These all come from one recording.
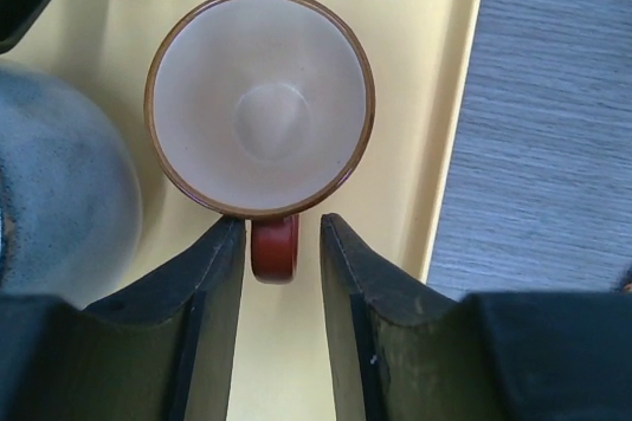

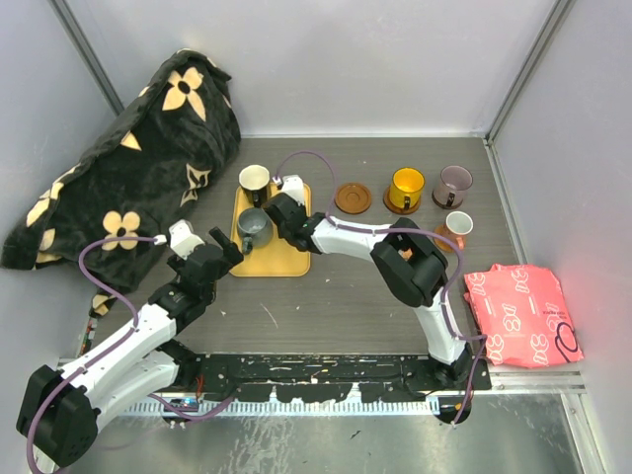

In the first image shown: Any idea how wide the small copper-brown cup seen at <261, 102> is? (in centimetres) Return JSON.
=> {"estimate_cm": 6.0}
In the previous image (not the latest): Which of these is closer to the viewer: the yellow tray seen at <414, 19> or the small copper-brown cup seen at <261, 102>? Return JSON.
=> {"estimate": "small copper-brown cup"}
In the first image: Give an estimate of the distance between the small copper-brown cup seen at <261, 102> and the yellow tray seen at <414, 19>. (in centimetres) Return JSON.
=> {"estimate_cm": 7.7}
